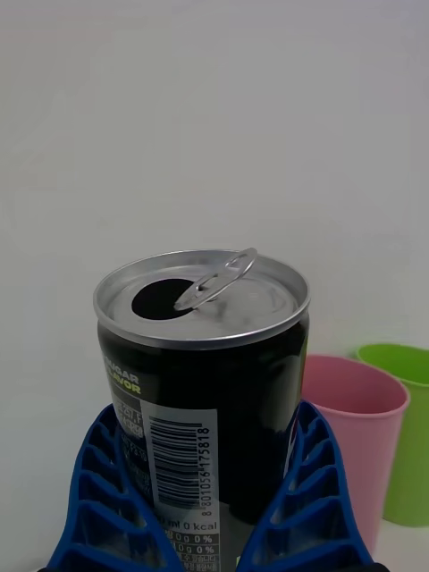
Please report the distance between the lens and the spot at [333, 44]. Measure in centimetres.

45.7

Does the camera see the spot at [408, 436] from a shorter distance than the spot at [103, 139]? Return a boolean.

false

Work out how far the spot at [18, 60] is from the camera's viewpoint. Measure in centimetres.

31.3

In this image, is the spot at [20, 304] over 10 cm away from the camera? Return a boolean.

true

I'd like the distance from the camera to the spot at [300, 65]. Measure in centimetres.

44.1

Can you measure the spot at [300, 65] to the spot at [103, 139], in centimetres?

27.3

